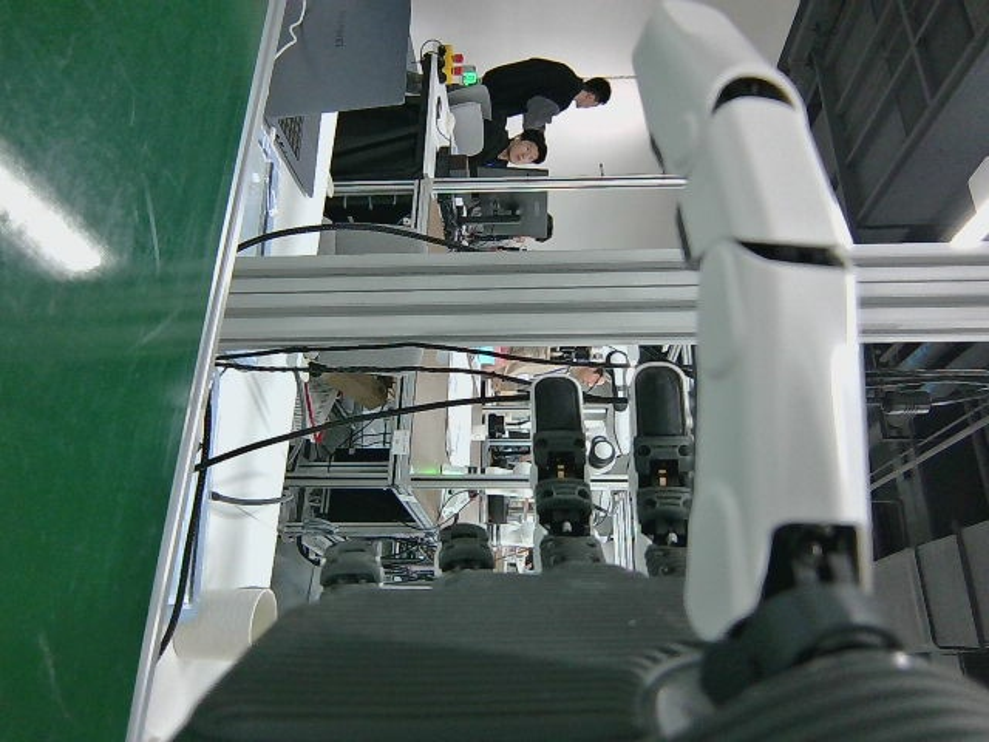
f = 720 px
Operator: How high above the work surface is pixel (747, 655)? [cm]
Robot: 17 cm.
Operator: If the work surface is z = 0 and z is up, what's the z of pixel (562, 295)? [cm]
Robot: 17 cm.
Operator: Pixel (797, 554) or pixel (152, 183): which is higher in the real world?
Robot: Pixel (797, 554).
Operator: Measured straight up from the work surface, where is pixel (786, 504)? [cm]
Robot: 17 cm.
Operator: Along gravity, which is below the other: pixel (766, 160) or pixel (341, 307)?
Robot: Pixel (341, 307).
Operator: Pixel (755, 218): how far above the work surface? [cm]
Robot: 17 cm.
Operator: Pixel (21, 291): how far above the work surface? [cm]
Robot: 0 cm.
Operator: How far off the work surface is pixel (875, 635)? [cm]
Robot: 18 cm.
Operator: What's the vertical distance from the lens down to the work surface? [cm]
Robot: 14 cm.
